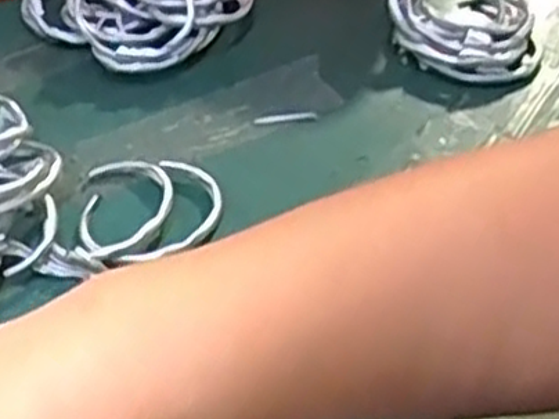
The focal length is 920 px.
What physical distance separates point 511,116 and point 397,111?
0.185ft

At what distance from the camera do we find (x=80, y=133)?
1.518 ft

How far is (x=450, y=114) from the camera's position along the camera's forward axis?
47.2 cm

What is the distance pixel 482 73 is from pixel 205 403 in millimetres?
304

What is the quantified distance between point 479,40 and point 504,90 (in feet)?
0.094

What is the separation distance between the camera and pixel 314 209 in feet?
0.933

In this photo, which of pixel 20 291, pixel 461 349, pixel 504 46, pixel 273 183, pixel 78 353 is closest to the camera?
pixel 78 353

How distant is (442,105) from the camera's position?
479 millimetres

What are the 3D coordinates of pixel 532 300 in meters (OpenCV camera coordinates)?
(0.072, 0.025, 0.277)

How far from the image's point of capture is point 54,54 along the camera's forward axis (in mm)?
505

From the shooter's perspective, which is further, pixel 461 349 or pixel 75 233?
pixel 75 233

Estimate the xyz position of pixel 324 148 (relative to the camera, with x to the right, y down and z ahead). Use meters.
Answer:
(0.022, -0.030, 0.461)

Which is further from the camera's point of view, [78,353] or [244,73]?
[244,73]

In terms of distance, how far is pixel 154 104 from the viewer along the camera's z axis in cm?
48.0

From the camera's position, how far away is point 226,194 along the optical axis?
0.435 metres

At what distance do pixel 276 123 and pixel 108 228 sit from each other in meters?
0.106

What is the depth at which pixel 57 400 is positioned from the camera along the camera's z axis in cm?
22.3

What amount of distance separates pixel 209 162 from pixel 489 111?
0.143 m

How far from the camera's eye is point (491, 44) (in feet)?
1.597

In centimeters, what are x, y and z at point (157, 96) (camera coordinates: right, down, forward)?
(-6.5, -6.0, 48.4)

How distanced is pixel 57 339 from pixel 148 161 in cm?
22.1

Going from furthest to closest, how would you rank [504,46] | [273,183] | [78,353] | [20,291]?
[504,46], [273,183], [20,291], [78,353]

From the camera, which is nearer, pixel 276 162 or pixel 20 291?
pixel 20 291
